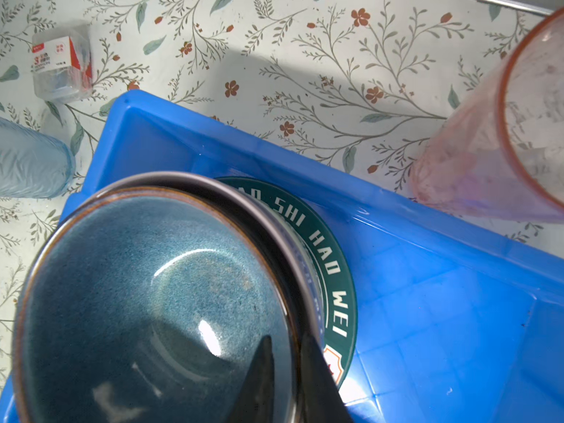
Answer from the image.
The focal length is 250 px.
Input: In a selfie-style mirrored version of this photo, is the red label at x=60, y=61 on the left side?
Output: no
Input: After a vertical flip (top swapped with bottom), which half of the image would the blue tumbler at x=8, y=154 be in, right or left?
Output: left
